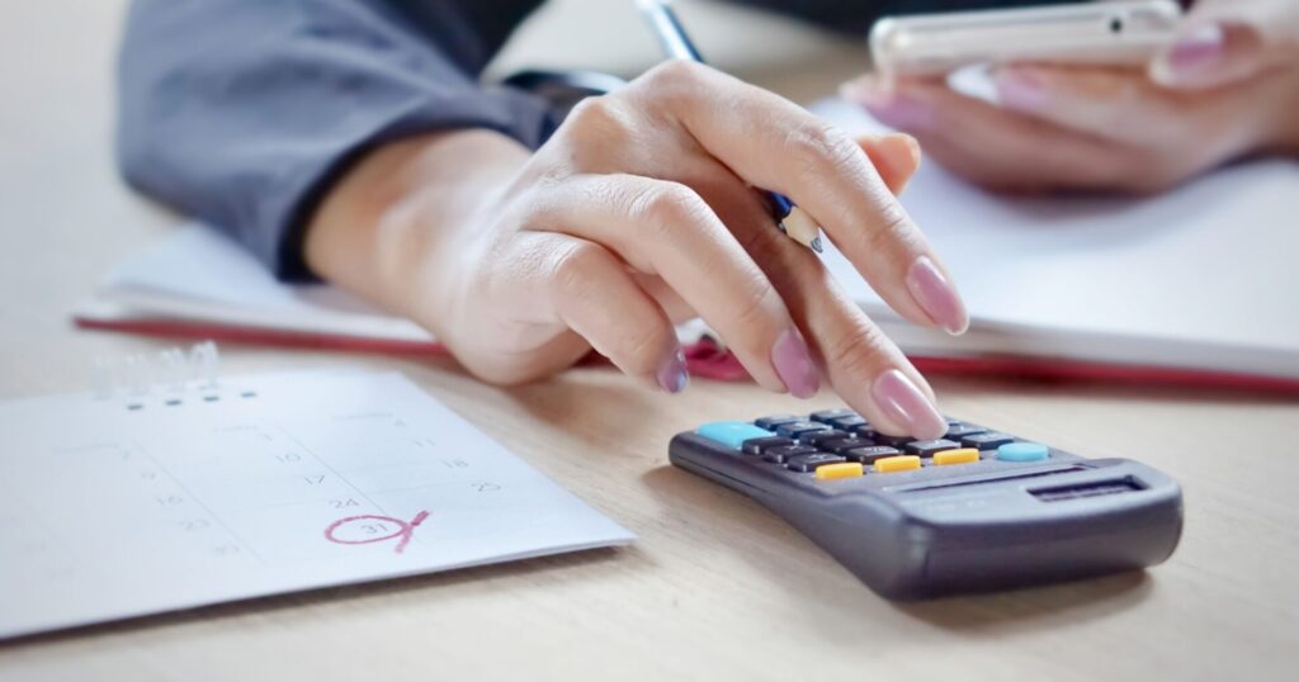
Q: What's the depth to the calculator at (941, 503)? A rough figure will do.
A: Roughly 48 cm
